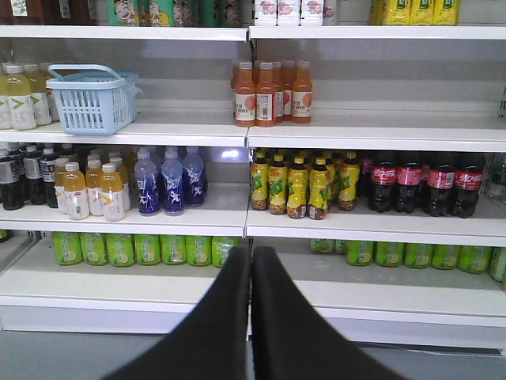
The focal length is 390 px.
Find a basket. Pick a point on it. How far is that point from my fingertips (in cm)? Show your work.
Where the fingertips would meet: pixel (250, 276), depth ≈ 12.0 cm
Basket: pixel (89, 104), depth ≈ 99.6 cm
Ahead = object depth - fingertip depth = 99.6 - 12.0 = 87.6 cm
Right of the fingertips ≈ -40.7 cm
Down from the fingertips ≈ -21.9 cm
Distance = √(ahead² + right² + down²) = √(87.6² + (-40.7)² + (-21.9)²) = 99.0 cm
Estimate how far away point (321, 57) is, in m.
1.247
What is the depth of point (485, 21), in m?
1.286
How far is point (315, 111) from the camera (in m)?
1.299
